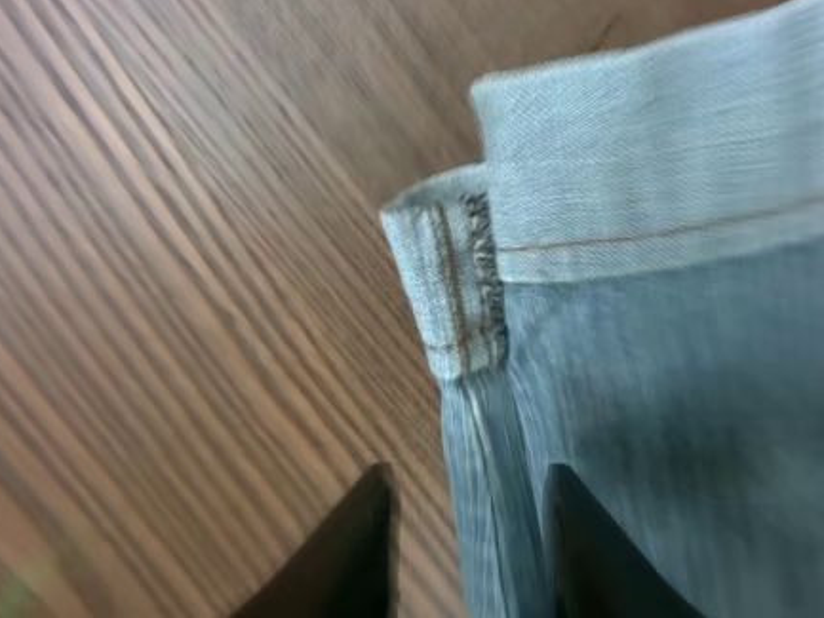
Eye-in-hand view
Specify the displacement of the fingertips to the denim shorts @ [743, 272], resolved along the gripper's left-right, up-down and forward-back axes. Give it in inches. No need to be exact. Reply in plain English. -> To get to the denim shorts @ [743, 272]: 2 inches to the right, 1 inch up and 1 inch forward.
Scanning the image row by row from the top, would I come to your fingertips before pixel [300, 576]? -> Yes.
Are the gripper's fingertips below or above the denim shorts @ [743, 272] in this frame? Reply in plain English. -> The gripper's fingertips appear below the denim shorts @ [743, 272] in the frame.
